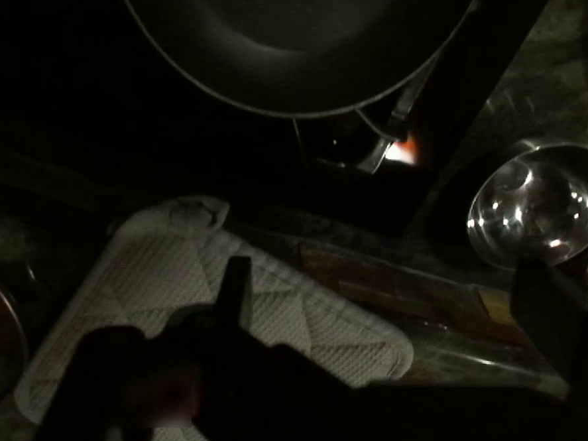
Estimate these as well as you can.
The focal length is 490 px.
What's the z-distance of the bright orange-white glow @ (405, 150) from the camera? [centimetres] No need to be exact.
43 centimetres
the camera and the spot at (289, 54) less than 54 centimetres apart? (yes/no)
yes
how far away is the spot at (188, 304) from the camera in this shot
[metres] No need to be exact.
0.27 metres
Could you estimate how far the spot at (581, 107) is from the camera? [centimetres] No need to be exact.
42 centimetres
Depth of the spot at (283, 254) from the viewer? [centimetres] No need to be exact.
44 centimetres
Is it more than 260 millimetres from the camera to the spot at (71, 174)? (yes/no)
yes
